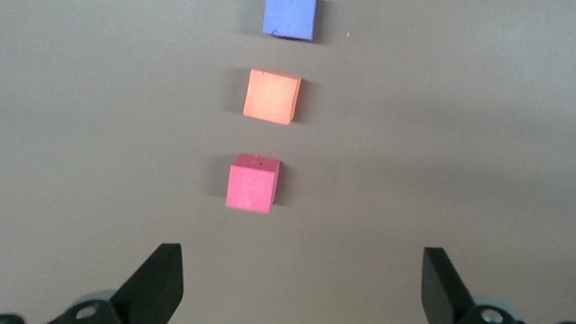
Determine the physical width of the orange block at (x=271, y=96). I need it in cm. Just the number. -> 6.5
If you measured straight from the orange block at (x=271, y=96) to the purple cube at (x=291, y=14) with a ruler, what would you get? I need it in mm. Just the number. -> 107
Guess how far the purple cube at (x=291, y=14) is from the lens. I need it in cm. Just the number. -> 51.4
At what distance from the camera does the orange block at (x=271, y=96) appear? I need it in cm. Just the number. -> 53.0
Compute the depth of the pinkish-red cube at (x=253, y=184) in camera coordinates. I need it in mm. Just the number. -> 548
